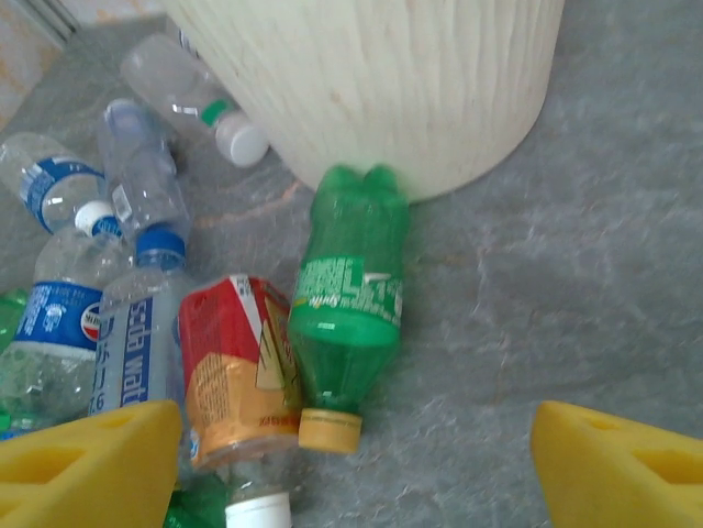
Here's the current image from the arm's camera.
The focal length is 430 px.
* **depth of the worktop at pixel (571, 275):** 24.5 cm.
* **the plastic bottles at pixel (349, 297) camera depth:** 21.3 cm.
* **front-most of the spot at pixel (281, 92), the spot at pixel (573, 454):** The spot at pixel (573, 454).
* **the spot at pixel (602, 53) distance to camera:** 31.4 cm.
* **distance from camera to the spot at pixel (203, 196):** 36.9 cm.
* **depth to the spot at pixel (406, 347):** 25.4 cm.
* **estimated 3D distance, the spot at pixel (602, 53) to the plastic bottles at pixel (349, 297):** 27.2 cm.
